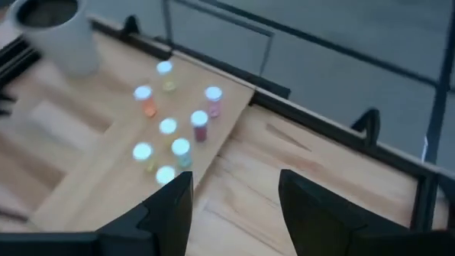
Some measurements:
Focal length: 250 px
### So, are my fingers currently left of the white cap at (166, 173)? Write 1 for yes and 0 for no.
0

### In the camera image, which side of the gripper is the bottle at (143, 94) on: left or right?
Left.

### As the frame is displayed, does the white cap at (166, 173) sit down or up from the bottle?
Down.

